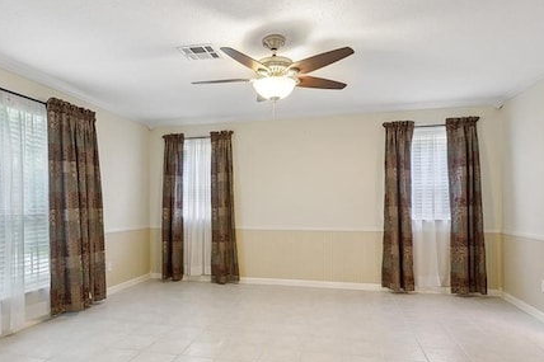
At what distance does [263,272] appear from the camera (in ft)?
17.8

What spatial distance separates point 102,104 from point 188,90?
139 cm

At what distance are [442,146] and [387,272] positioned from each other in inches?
73.9

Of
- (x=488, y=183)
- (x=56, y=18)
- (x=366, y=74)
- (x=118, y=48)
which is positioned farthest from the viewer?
(x=488, y=183)

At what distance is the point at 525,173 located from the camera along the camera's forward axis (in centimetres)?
429

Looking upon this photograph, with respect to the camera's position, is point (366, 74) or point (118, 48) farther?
point (366, 74)

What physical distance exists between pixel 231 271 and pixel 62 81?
3360 millimetres

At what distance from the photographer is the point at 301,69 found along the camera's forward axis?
9.39ft

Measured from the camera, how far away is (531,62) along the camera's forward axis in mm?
3680

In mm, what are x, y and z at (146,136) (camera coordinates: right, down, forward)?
(-2088, -720, 5844)

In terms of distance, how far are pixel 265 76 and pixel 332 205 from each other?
283 cm

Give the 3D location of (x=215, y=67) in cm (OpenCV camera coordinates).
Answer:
(-57, -110, 357)

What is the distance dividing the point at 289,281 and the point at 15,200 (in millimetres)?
3654

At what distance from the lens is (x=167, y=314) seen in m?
3.85

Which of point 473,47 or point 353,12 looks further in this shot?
point 473,47

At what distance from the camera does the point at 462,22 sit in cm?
283

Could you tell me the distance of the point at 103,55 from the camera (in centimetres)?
323

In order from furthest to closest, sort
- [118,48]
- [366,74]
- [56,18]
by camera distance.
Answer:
[366,74]
[118,48]
[56,18]

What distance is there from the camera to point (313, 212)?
17.5ft

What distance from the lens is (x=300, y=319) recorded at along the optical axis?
12.3 feet

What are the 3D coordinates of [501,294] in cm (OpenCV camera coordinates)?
(299, 150, 474)

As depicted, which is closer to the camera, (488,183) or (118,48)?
(118,48)

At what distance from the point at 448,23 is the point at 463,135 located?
243cm
